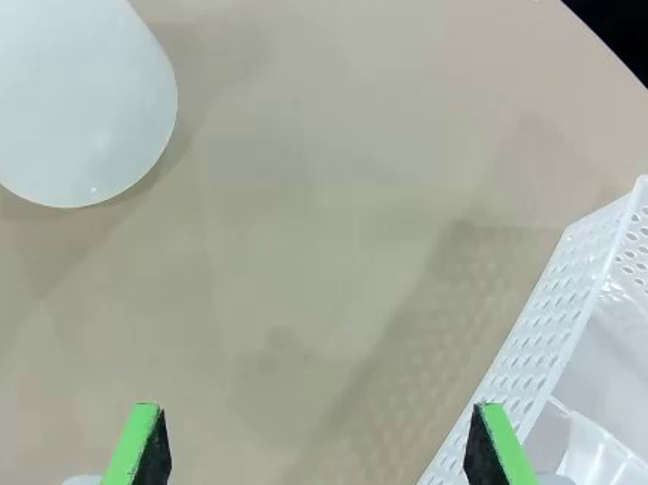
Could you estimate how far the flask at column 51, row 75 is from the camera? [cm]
Depth: 15.9 centimetres.

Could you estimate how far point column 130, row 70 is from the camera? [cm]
Depth: 19.6 centimetres.

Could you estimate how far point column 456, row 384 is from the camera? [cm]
Depth: 27.5 centimetres.

